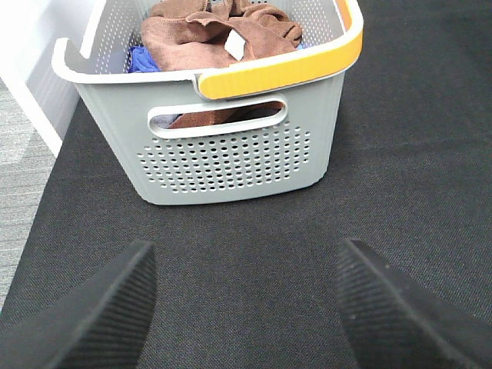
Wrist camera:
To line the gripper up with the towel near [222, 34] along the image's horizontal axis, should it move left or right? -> Left.
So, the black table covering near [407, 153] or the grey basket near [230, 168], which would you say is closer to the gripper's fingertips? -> The grey basket.
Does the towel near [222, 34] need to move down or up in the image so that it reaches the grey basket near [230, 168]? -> Down.
